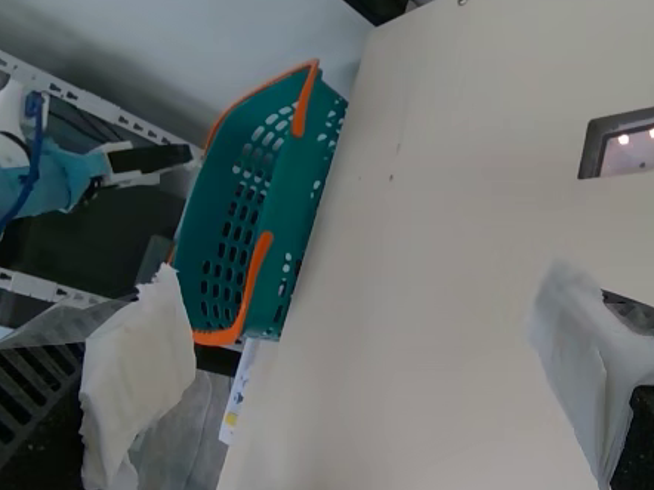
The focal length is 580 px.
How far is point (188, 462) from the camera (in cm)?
230.6
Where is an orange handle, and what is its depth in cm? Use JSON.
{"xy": [221, 338], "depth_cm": 70.2}
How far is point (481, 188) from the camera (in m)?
0.520
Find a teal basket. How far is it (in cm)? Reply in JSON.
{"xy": [299, 120], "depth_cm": 69.6}
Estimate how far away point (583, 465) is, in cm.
38.1
